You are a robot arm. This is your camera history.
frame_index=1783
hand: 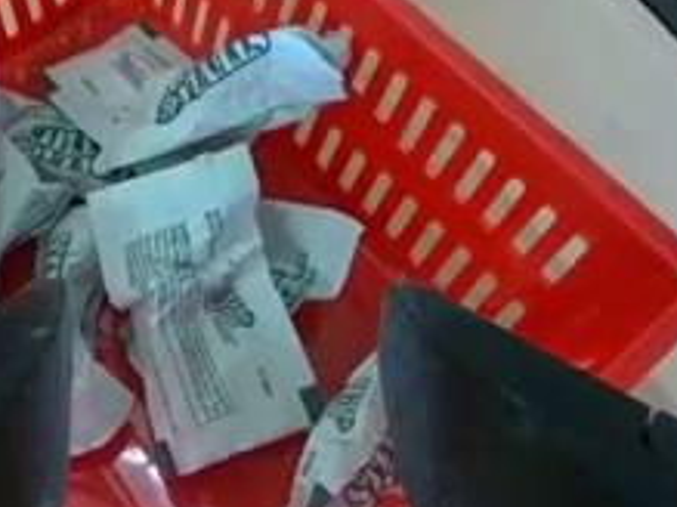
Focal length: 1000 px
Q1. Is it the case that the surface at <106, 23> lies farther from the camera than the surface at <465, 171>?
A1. Yes

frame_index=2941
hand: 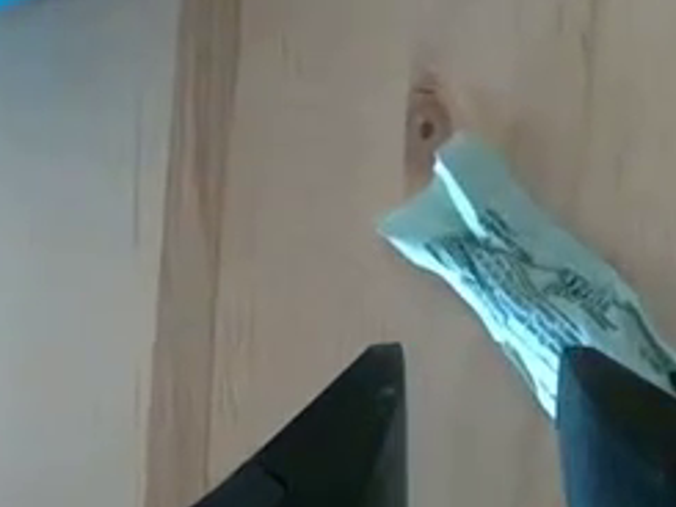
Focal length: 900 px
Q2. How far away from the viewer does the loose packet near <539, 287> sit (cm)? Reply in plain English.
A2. The distance from the camera to the loose packet near <539, 287> is 13.6 cm.

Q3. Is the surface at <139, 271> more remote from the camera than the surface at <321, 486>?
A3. Yes

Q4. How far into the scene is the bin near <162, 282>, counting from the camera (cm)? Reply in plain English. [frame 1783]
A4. The distance from the camera to the bin near <162, 282> comes out to 18.5 cm.

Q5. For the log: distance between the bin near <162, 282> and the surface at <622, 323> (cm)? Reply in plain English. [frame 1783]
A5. The Euclidean distance from the bin near <162, 282> to the surface at <622, 323> measures 7.8 cm.

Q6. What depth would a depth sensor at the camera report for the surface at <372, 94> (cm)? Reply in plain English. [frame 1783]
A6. The surface at <372, 94> is at a depth of 19.4 cm.

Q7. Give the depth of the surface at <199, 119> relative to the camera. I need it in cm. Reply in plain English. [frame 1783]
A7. The distance between the lens and the surface at <199, 119> is 19.3 cm.

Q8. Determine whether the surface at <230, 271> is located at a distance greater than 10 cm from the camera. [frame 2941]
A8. Yes

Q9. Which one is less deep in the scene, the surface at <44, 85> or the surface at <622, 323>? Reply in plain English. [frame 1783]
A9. Weighing the surface at <44, 85> against the surface at <622, 323> for camera distance, the nearer is the surface at <622, 323>.

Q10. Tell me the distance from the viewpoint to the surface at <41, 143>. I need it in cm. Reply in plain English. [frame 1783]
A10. The distance between the lens and the surface at <41, 143> is 20.6 cm.

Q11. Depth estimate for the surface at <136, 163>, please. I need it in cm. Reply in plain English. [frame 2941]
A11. Measured from the camera, the surface at <136, 163> is 16.5 cm away.

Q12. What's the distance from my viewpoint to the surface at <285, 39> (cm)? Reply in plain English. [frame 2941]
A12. From the lens, the surface at <285, 39> is about 16.1 cm away.

